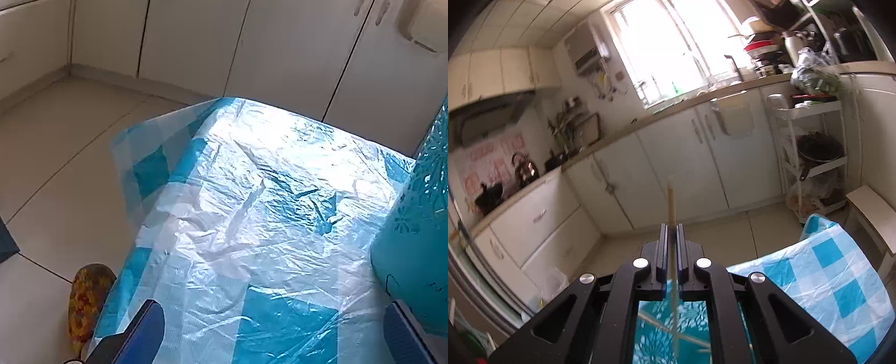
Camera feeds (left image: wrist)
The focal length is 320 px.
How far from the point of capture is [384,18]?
82.7cm

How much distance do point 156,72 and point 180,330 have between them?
119.5 centimetres

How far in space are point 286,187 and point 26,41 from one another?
1208mm

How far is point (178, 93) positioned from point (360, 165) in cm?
103.0

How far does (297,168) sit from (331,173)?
1.33 inches

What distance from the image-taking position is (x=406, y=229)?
168 mm

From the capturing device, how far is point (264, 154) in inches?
10.51

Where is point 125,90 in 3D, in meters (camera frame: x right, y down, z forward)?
(-0.418, -0.383, 1.244)

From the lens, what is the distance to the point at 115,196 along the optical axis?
811mm

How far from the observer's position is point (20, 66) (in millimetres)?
984

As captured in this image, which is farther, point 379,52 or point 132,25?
point 132,25

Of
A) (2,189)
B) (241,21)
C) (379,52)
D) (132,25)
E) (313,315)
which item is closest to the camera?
(313,315)

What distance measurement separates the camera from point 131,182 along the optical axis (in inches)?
16.21

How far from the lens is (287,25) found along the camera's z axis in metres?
0.95

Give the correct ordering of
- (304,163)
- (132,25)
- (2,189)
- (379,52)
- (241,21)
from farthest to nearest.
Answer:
(132,25)
(241,21)
(379,52)
(2,189)
(304,163)

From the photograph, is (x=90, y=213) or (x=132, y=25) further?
(x=132, y=25)

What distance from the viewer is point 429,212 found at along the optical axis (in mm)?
148

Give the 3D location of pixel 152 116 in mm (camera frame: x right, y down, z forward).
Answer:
(-263, -242, 1136)

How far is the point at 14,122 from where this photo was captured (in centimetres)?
97.0

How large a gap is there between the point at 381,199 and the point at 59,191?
0.79 m

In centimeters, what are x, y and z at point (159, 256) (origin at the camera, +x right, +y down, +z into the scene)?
(-3.5, 3.9, 16.5)

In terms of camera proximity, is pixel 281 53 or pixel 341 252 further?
pixel 281 53

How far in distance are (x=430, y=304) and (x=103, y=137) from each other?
101.0cm
